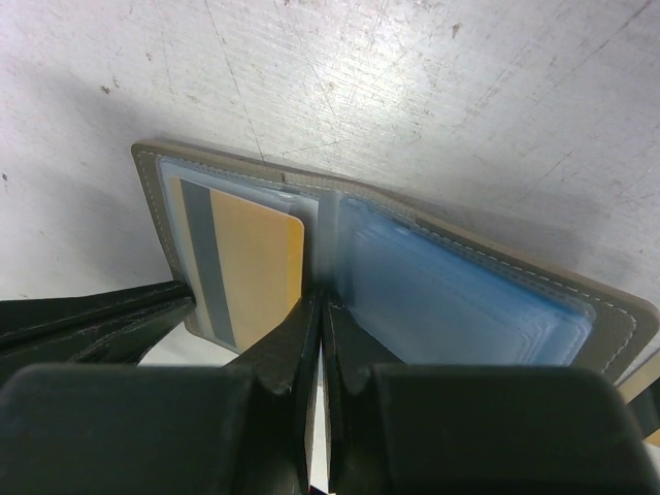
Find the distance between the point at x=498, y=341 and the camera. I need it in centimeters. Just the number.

11.9

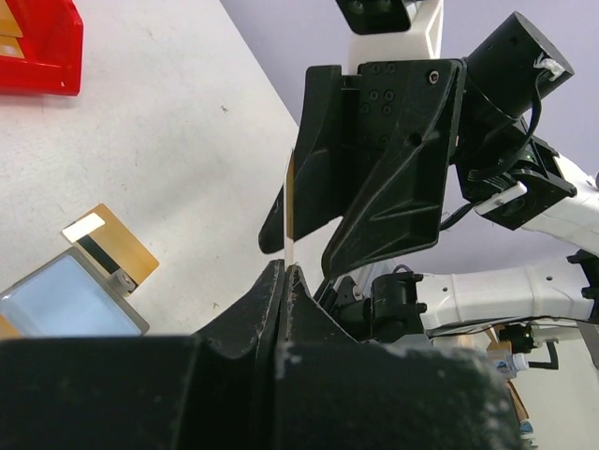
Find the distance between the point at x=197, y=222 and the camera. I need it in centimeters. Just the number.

45.3

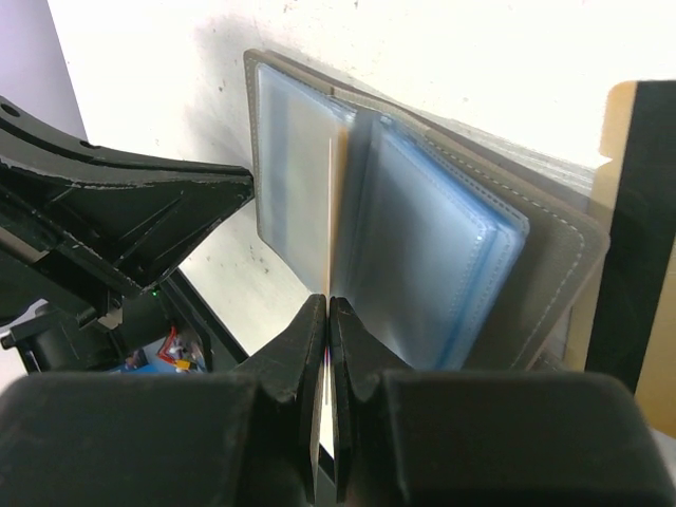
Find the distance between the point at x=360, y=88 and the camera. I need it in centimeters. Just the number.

14.6

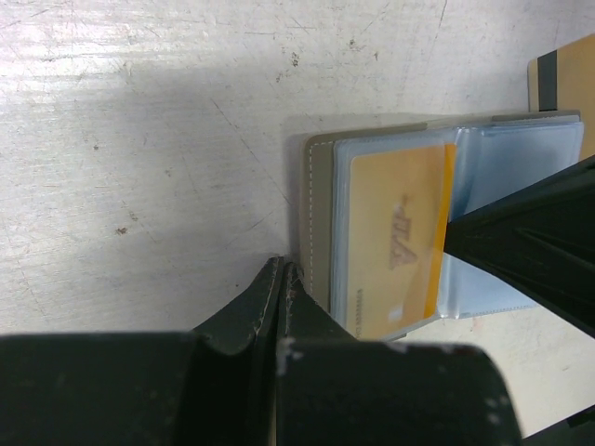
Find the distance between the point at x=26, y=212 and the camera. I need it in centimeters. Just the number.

11.3

